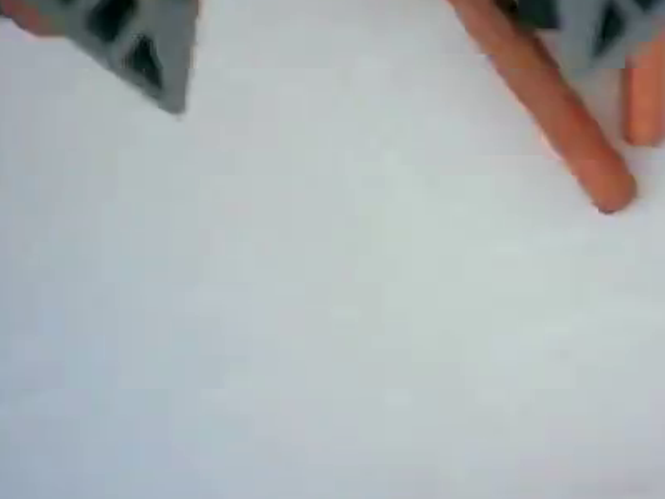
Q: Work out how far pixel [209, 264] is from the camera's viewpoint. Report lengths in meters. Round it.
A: 0.26
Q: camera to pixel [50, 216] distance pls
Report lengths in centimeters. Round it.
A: 26
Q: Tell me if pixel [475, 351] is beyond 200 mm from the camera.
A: yes
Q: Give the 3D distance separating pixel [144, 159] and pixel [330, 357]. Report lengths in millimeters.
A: 92
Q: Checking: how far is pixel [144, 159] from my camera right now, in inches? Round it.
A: 10
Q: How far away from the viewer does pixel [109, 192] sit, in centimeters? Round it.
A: 26
